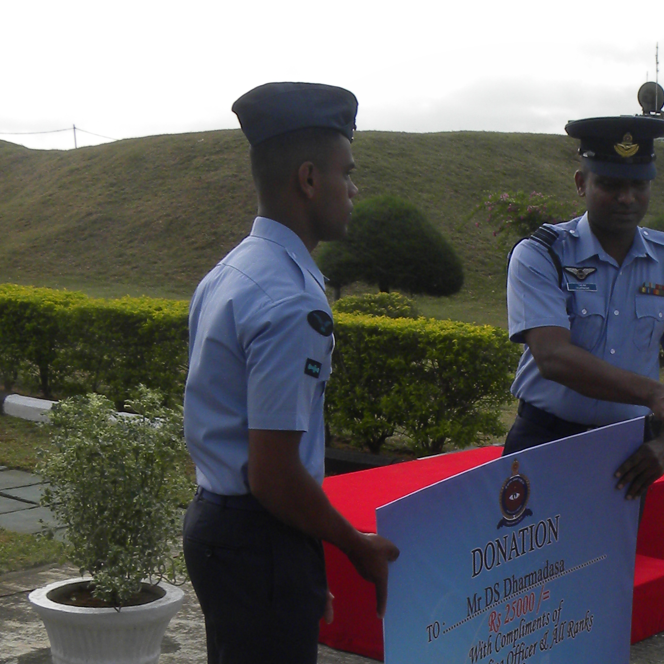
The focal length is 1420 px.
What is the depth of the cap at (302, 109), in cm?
260.0
